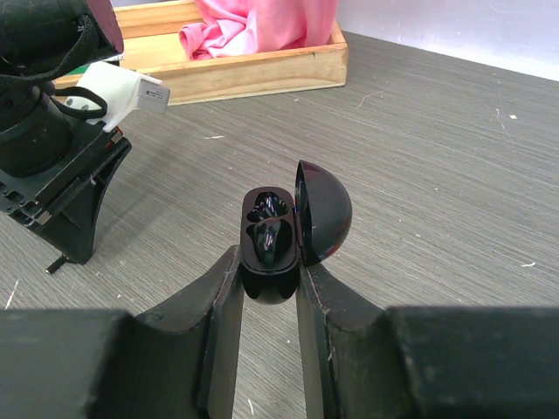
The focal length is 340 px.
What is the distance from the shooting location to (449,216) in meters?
0.316

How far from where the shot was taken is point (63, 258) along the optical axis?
309 mm

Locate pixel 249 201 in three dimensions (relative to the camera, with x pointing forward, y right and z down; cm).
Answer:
(13.8, -1.0, -0.5)

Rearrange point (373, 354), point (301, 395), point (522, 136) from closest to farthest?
point (373, 354), point (301, 395), point (522, 136)

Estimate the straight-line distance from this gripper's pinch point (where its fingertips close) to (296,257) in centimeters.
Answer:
3.3

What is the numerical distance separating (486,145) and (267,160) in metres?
0.242

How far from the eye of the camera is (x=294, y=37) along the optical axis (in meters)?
0.442

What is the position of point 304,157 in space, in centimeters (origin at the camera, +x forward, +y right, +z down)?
(38.1, 3.3, -6.2)

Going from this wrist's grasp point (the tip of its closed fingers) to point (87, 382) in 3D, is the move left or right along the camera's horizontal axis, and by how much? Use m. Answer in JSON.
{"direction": "left", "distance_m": 0.017}

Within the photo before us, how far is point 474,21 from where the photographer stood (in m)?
0.477

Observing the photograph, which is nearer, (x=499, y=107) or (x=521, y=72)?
(x=499, y=107)

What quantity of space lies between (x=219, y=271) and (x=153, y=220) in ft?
0.812

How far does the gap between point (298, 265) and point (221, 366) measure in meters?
0.042

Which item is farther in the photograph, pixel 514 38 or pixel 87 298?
pixel 514 38

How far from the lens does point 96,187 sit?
0.937 ft

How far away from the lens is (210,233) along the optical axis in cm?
32.3

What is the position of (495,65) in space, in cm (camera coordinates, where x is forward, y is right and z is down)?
(48.3, 31.4, -21.0)

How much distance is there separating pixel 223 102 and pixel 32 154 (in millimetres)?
274

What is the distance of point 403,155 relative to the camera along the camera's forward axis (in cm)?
37.2

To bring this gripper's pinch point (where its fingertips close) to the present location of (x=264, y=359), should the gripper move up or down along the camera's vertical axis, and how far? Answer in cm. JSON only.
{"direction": "down", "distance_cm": 8.8}

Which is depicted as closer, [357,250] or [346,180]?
[357,250]

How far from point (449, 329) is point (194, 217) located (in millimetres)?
319

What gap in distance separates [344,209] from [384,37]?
0.561 metres

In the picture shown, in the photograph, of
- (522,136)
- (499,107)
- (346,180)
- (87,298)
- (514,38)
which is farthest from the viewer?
(514,38)

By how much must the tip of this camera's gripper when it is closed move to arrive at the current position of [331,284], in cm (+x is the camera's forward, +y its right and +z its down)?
(-4.9, 1.9, 0.3)

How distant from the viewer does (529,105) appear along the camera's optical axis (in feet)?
1.350

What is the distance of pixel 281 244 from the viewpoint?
0.384 ft
